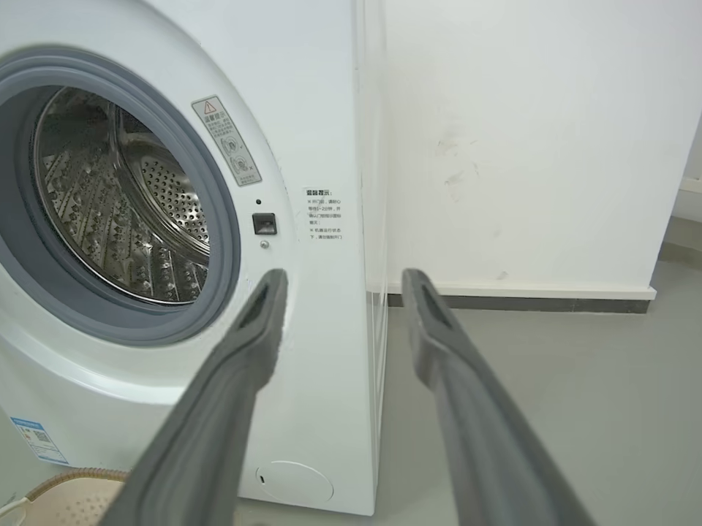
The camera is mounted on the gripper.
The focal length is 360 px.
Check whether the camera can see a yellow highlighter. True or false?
False

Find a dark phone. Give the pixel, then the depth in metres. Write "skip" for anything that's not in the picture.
skip

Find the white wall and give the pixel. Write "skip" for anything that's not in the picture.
x=531, y=145

